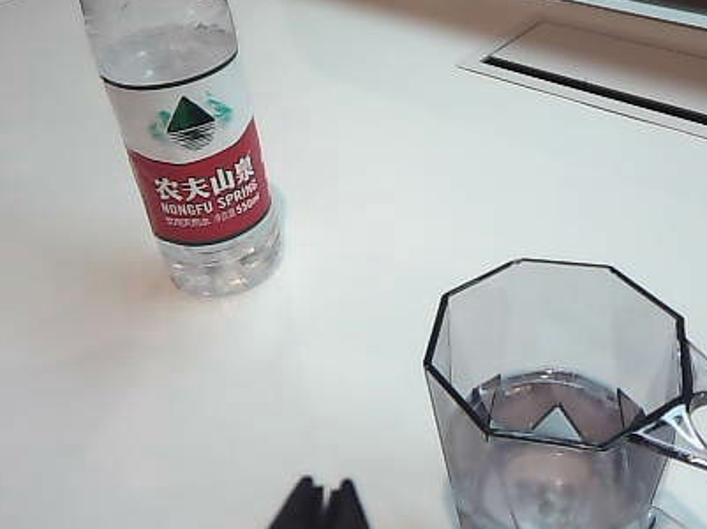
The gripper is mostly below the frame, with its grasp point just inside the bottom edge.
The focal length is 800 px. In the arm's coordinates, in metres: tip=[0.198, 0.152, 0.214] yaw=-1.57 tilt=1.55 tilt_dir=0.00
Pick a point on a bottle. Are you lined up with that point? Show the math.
Bottle: at (154, 2)
Spot straight below the gripper: below the picture
Gap right in the picture ≈ -0.103 m
Gap up in the picture ≈ 0.268 m
Picture right, in the arm's axes = (cos(yaw), sin(yaw)) = (cos(-1.57), sin(-1.57)) = (0.001, -1.000)
Picture up, in the arm's axes = (-sin(yaw), cos(yaw)) = (1.000, 0.001)
Move = gap right × picture right + gap up × picture up = -0.103 × (0.001, -1.000) + 0.268 × (1.000, 0.001) = (0.268, 0.103) m
New position = tip + move = (0.198, 0.152) + (0.268, 0.103) = (0.466, 0.255) m
Length of the move = √(0.268² + 0.103²) = 0.287 m
Lined up (within 0.02 m)? 0.287 ≥ 0.02, so no
